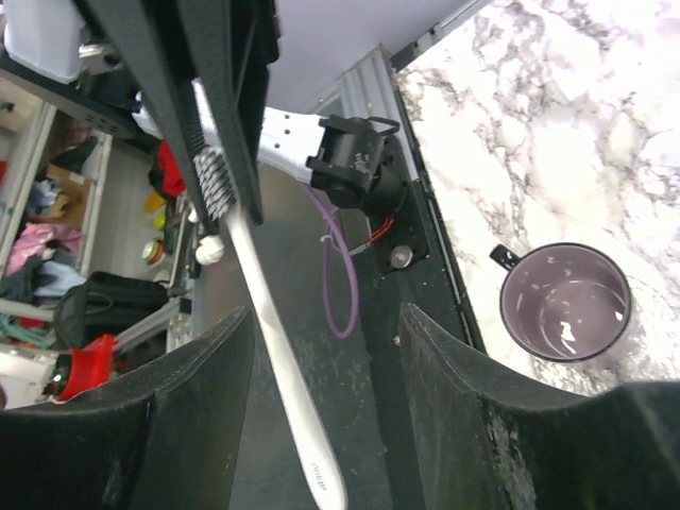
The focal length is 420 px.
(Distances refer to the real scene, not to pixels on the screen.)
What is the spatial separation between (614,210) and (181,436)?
41.9 centimetres

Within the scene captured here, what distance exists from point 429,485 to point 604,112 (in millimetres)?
445

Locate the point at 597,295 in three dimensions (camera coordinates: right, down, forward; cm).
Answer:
(22.0, 3.3, 35.7)

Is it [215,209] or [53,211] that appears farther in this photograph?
[53,211]

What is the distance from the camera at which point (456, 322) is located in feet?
1.467

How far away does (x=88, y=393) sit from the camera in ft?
0.243

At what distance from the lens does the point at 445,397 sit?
0.082 meters

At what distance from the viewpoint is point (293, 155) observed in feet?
1.422

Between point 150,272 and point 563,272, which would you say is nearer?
point 563,272

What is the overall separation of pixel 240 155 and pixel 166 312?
771 mm

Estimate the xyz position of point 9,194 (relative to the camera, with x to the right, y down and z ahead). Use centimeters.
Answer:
(-151.7, -28.6, 186.6)

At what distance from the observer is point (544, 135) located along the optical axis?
44.7 centimetres

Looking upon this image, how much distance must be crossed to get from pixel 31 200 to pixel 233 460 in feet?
7.762

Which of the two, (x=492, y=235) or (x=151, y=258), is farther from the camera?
(x=151, y=258)

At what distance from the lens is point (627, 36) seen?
1.383ft

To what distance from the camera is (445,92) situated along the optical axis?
1.828ft

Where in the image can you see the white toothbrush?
(278,351)

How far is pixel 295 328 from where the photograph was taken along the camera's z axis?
59.8 cm
